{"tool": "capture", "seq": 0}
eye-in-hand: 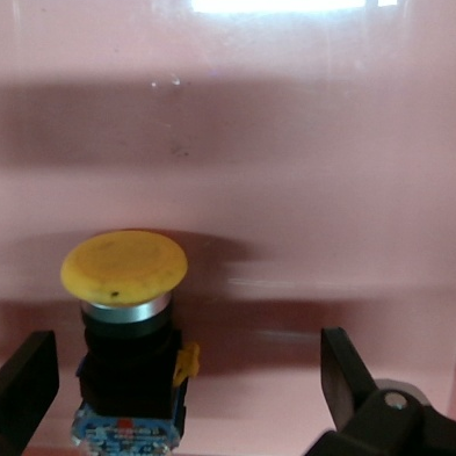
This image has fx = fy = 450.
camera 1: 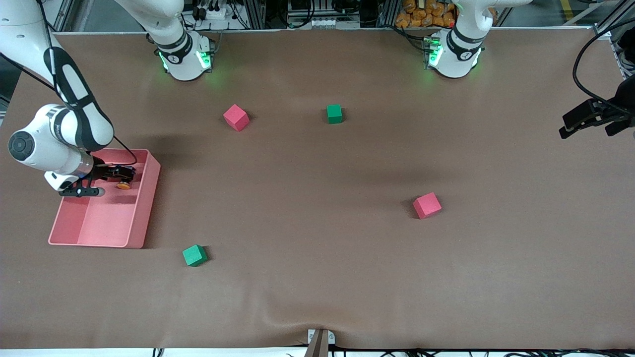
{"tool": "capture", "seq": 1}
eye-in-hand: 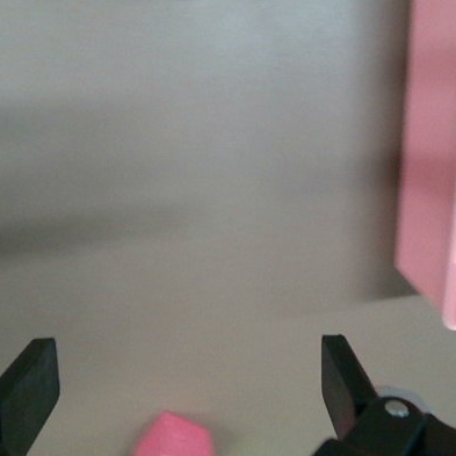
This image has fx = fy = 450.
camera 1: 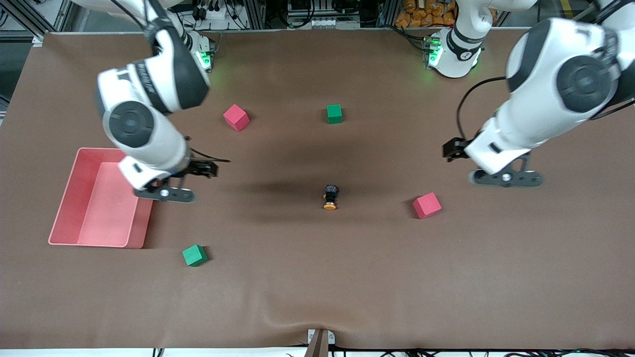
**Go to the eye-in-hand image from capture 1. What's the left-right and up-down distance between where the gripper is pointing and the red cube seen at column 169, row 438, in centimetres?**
left by 3.9, down by 24.3

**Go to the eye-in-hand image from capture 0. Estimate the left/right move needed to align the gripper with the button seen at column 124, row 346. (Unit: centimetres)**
left by 2.0

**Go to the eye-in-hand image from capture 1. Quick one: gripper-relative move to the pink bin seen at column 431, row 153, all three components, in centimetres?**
right by 20.1, up by 5.5, forward by 24.0

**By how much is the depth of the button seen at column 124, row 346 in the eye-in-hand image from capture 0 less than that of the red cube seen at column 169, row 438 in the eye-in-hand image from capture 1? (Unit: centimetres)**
32.1

